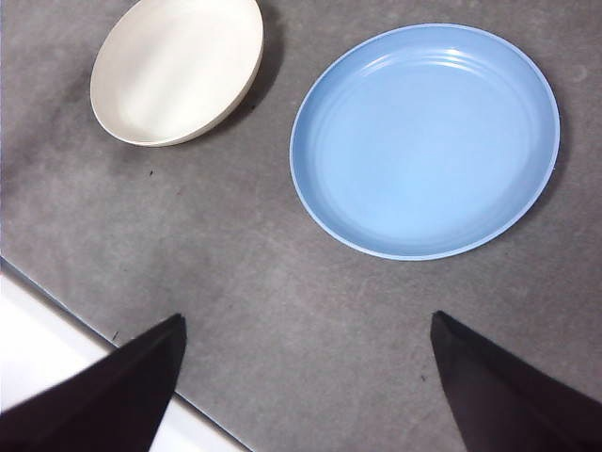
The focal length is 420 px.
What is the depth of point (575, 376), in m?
0.270
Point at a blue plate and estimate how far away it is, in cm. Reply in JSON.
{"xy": [426, 140], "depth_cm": 34.5}
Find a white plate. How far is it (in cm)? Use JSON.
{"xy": [178, 71], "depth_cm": 45.2}
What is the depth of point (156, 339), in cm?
10.4
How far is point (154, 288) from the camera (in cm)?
38.4
